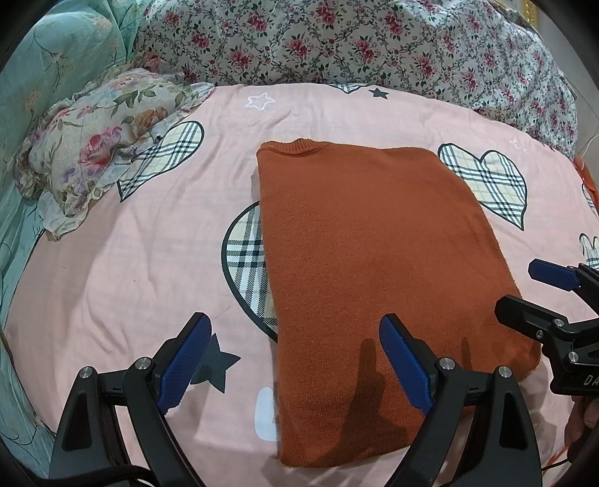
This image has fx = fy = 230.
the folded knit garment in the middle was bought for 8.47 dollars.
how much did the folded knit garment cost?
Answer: 8.47 dollars
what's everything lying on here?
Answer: it's all on a sheet printed with hearts and stars, which looks like it's covering a bed.
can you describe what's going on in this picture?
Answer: a folded rust-orange knit garment is laid out on a pale pink sheet with checked hearts and stars. black gripper fingers with blue pads reach in from the bottom and the right side. floral fabrics are bunched up along the back, and a pale teal cloth hangs on the left.
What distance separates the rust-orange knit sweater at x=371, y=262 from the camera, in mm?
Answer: 180
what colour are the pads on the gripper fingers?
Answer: dark blue
